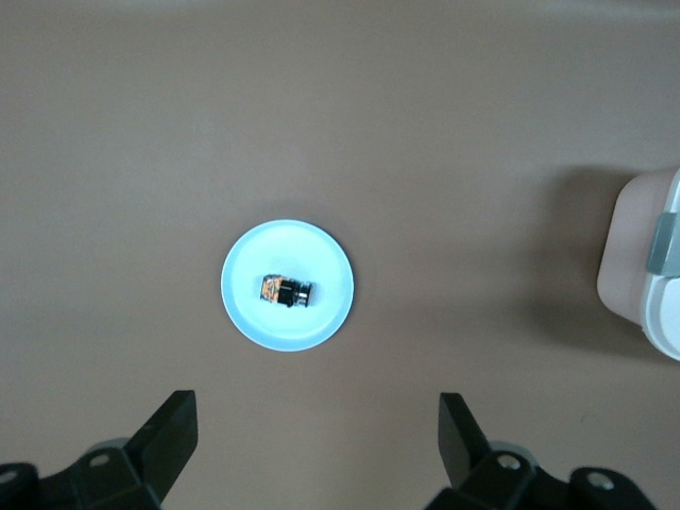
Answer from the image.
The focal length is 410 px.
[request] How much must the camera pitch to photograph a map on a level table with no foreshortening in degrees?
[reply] 7°.
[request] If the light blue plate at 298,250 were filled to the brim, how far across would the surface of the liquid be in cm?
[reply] 17.5 centimeters.
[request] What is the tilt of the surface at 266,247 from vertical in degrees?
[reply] 87°.
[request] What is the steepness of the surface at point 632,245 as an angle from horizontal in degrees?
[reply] 81°.
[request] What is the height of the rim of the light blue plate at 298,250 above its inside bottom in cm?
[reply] 1.2 centimeters.
